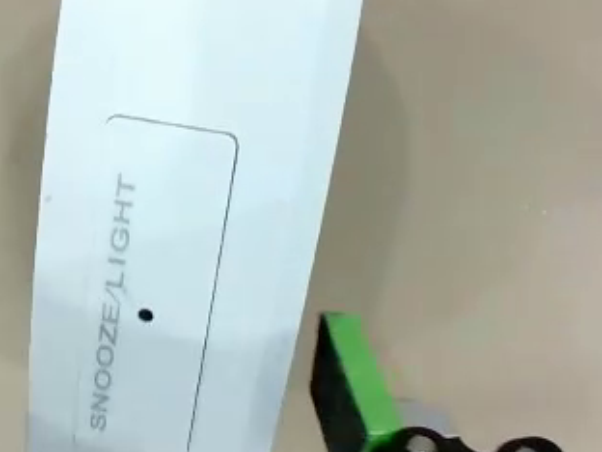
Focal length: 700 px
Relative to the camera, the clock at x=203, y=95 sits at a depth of 4 in.
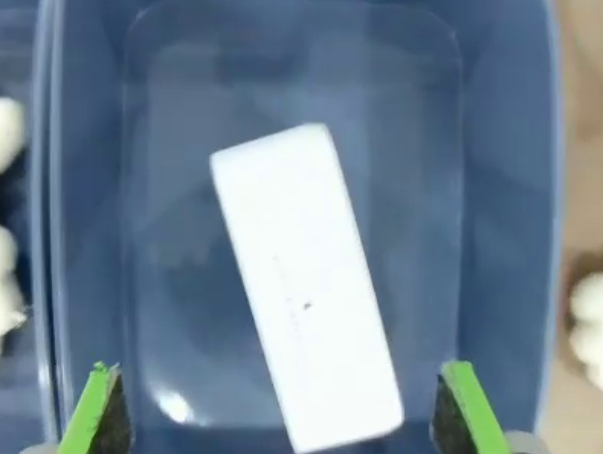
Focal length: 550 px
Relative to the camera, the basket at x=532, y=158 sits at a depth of 9 in.
